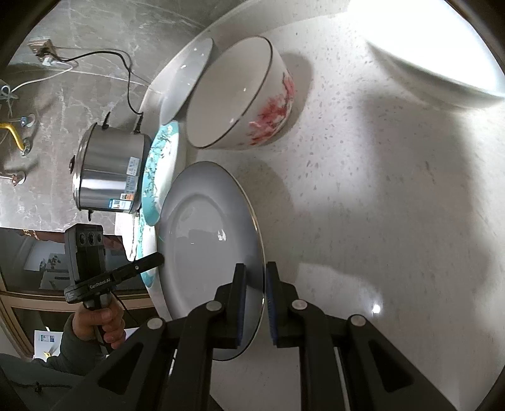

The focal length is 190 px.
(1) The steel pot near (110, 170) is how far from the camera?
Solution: Approx. 35.5 cm.
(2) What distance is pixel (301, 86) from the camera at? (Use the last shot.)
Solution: Approx. 14.7 cm.
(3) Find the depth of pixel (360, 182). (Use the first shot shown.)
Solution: Approx. 11.3 cm.
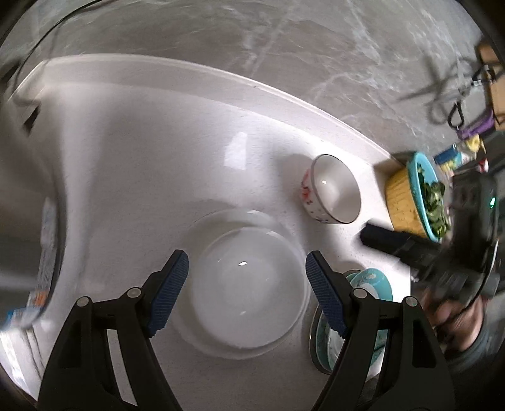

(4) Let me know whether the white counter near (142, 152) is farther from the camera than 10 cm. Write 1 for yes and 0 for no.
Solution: 1
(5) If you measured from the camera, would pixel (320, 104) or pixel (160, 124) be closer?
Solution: Pixel (160, 124).
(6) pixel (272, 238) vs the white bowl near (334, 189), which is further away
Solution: The white bowl near (334, 189).
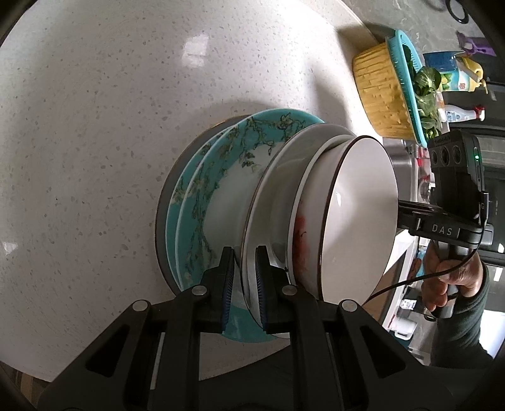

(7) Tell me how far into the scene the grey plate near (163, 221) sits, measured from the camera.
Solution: Approx. 14.3 cm.
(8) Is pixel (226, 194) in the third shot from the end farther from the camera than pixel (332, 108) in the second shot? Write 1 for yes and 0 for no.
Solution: 0
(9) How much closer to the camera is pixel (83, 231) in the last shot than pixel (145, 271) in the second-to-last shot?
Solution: 10.8 cm.
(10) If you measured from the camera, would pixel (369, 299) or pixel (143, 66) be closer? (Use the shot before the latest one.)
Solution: Pixel (369, 299).
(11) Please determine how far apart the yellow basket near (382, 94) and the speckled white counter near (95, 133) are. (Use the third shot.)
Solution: Approx. 46.5 cm.
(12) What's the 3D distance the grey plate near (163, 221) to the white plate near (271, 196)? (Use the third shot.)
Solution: Approx. 8.7 cm.
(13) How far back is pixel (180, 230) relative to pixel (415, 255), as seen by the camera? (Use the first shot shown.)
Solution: Approx. 12.9 cm.
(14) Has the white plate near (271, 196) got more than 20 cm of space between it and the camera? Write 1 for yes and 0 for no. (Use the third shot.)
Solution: 0
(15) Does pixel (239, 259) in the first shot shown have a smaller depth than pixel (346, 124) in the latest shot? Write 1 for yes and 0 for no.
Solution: 1
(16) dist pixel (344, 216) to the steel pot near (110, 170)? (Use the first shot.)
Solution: Approx. 47.3 cm.
